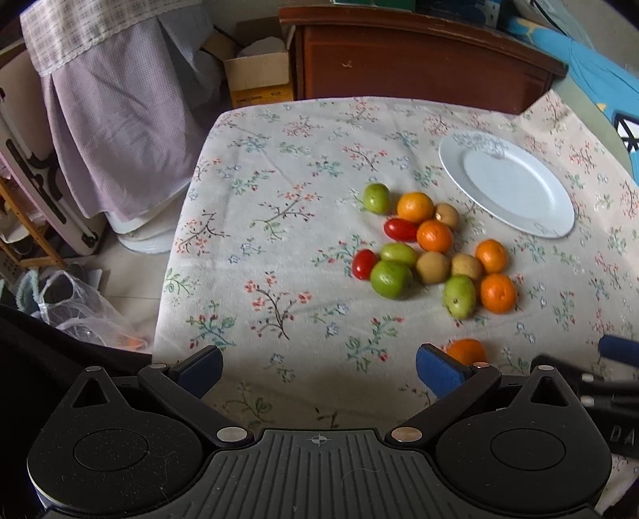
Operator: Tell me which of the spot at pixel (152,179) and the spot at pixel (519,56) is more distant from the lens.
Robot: the spot at pixel (152,179)
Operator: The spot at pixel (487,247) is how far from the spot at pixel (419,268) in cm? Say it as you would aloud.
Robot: seven centimetres
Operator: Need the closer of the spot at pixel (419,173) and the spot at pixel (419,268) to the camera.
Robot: the spot at pixel (419,268)
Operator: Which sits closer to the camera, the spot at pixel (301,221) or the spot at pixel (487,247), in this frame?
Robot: the spot at pixel (487,247)
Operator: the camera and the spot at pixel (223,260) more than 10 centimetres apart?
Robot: yes
